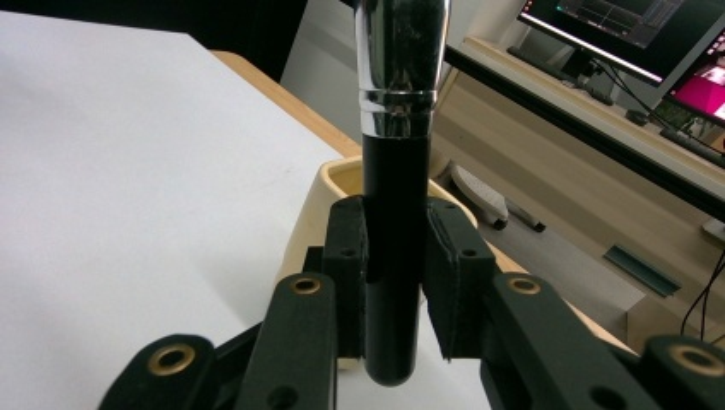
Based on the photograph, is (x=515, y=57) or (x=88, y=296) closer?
(x=88, y=296)

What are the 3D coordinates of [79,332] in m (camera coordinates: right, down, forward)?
(-0.147, 0.066, 0.193)

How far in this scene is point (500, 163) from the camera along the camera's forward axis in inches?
53.84

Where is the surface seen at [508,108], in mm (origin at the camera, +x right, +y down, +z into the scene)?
(514, -340, 1287)

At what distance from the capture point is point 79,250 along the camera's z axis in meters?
0.228

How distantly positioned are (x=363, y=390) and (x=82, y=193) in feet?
0.780

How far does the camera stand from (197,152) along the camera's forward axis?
1.163 ft

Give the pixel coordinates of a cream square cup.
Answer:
(330,192)

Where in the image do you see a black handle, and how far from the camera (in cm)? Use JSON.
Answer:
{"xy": [394, 171], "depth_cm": 8.5}

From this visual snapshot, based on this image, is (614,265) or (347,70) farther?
(347,70)

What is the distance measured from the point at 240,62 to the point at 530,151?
40.42 inches

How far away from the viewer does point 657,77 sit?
4.301 feet

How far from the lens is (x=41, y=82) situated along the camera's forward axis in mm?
344

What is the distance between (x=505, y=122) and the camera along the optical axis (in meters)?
1.307

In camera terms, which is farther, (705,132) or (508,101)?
(705,132)

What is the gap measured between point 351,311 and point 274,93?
57.5 centimetres

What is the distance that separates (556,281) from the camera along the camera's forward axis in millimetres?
1643

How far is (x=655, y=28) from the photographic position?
1.273 metres
